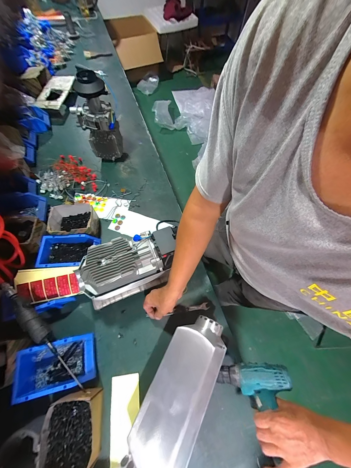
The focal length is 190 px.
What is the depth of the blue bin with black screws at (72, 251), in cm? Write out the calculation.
Opposite edges: (39, 246), (100, 243)
True size ≈ 21.5 cm
Size in pixels = √((100 - 39)² + (246 - 243)²) = 61 px
Distance = focal length × true size / size in pixels = 190 × 21.5 / 61 = 67.0 cm
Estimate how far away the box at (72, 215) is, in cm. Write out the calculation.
Opposite edges: (47, 217), (99, 221)
True size ≈ 19.5 cm
Size in pixels = √((99 - 47)² + (221 - 217)²) = 52 px
Distance = focal length × true size / size in pixels = 190 × 19.5 / 52 = 71.2 cm
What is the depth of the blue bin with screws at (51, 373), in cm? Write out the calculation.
Opposite edges: (13, 378), (95, 356)
True size ≈ 23.6 cm
Size in pixels = √((95 - 13)² + (378 - 356)²) = 85 px
Distance = focal length × true size / size in pixels = 190 × 23.6 / 85 = 52.8 cm
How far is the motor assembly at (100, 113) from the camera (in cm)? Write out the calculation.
Opposite edges: (75, 66), (109, 161)
True size ≈ 43.0 cm
Size in pixels = √((109 - 75)² + (161 - 66)²) = 101 px
Distance = focal length × true size / size in pixels = 190 × 43.0 / 101 = 80.9 cm
